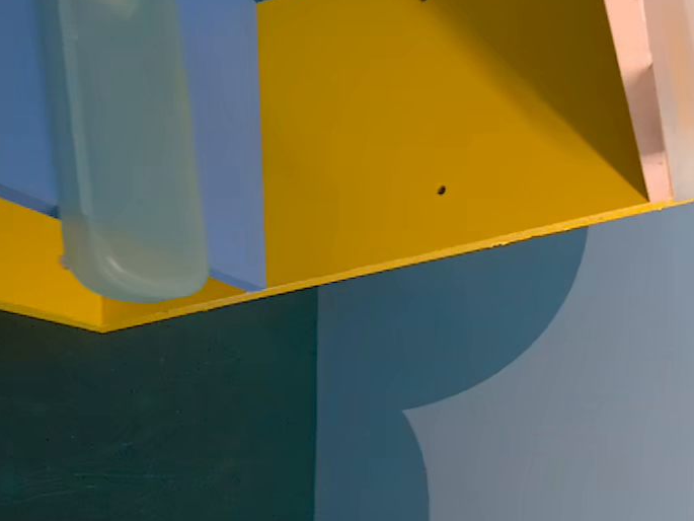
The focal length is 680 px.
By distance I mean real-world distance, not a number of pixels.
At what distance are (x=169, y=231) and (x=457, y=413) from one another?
0.45 meters

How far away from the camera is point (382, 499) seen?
739 mm

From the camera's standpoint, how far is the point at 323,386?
32.35 inches

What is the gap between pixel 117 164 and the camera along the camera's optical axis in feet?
1.17

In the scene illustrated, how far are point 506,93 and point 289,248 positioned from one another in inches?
6.69

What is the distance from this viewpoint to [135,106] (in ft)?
1.22

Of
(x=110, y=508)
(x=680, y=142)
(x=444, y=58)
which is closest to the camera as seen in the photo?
(x=680, y=142)

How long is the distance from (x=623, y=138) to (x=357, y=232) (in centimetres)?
17.7

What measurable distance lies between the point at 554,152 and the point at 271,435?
1.336 feet

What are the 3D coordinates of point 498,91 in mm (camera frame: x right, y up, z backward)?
(97, 97, -419)

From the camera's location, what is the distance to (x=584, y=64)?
1.289 ft

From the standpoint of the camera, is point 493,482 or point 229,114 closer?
point 229,114

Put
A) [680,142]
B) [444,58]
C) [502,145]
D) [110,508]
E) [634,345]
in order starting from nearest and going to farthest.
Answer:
[680,142]
[502,145]
[444,58]
[110,508]
[634,345]

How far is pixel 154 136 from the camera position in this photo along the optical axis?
1.247 feet

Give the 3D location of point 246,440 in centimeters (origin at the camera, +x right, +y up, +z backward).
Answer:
(-8.2, -15.5, -65.0)

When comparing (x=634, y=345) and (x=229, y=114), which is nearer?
(x=229, y=114)

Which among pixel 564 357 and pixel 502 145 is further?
pixel 564 357

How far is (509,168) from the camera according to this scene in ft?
1.33

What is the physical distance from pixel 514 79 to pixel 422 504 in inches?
18.45

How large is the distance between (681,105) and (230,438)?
0.49 meters

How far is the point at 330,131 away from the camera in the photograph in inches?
18.76

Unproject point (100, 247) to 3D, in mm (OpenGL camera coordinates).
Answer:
(-102, 4, -339)

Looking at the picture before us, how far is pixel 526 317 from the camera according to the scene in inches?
28.87
